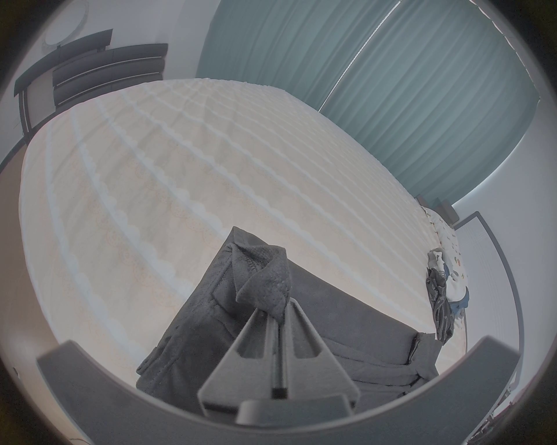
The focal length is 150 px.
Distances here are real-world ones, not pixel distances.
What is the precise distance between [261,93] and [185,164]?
2.293 feet

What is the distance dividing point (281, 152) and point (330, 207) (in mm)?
169

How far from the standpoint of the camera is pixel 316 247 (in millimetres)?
228

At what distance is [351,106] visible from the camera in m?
1.057

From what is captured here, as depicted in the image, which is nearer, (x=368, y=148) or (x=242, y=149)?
(x=242, y=149)

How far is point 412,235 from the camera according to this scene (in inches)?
19.19

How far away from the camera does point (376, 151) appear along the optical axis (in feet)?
3.974

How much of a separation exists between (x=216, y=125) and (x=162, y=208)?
0.240 meters

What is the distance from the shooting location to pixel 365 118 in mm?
1069

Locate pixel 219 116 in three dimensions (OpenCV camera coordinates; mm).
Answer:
(-148, -271, 318)

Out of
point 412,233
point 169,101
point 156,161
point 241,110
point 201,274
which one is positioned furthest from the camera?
point 412,233

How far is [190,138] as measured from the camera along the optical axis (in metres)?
0.232

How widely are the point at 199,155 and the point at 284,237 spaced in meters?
0.192

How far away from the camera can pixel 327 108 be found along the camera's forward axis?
1.160 m

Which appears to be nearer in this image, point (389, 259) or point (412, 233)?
point (389, 259)

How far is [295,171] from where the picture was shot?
31.7 centimetres

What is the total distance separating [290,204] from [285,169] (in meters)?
0.095

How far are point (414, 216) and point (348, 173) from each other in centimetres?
59.5

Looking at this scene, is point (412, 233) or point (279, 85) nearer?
point (412, 233)

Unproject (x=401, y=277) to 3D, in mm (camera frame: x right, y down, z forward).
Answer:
(308, 138, 298)

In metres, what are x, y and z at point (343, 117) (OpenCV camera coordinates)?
(0.609, -0.980, 1.154)

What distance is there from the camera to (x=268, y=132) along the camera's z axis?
1.202ft

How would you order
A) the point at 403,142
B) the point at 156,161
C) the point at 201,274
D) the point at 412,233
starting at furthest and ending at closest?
the point at 403,142
the point at 412,233
the point at 156,161
the point at 201,274
